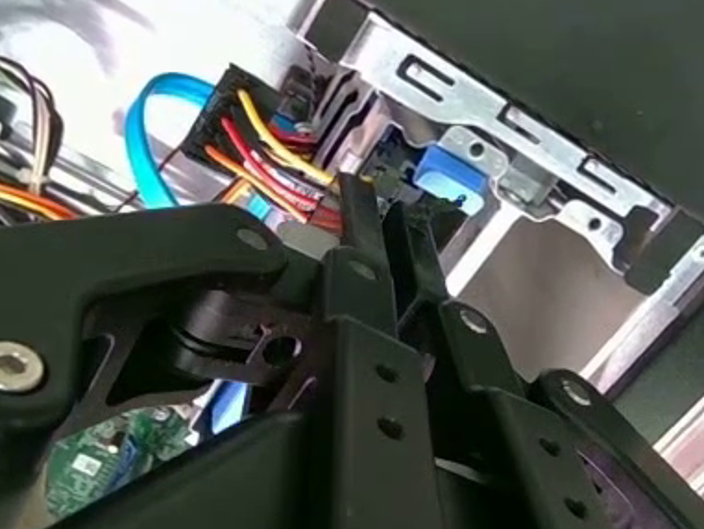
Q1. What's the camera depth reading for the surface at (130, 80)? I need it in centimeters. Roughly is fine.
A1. 31 cm

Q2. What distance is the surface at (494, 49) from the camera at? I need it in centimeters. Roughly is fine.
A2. 15 cm

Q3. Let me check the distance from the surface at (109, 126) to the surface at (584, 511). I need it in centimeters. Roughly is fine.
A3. 29 cm

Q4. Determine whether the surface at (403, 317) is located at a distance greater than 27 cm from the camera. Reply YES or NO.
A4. NO

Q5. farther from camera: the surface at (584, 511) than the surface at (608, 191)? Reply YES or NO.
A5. NO

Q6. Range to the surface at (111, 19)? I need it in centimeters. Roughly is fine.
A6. 30 cm

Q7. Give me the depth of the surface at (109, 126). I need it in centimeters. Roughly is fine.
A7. 32 cm

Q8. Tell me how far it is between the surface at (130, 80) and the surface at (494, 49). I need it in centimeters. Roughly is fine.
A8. 21 cm

